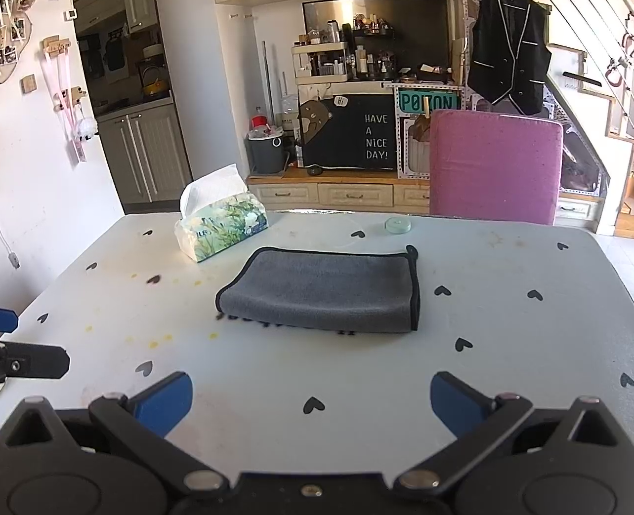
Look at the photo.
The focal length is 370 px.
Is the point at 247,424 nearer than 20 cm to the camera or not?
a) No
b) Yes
a
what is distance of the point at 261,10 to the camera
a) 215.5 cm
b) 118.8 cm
a
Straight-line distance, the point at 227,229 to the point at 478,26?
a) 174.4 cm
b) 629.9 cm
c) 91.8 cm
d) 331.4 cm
a
